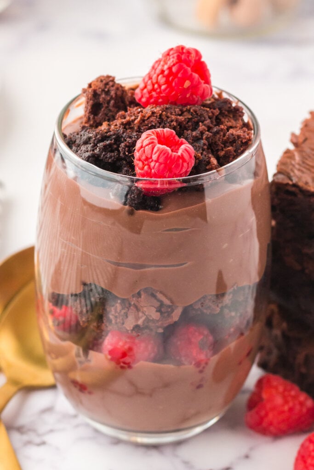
The camera is separated from the rim of glass at (185, 178) by 0.280 m.
The camera sees the brownie crumb at (105, 100) at a depth of 0.303 m.
The range from the camera to pixel (251, 305) is 0.319 m.
The range from the camera to the clear drinking glass at (151, 288) is 0.291 m.
From the viewpoint of this photo, pixel (85, 239) is 0.296 m away.
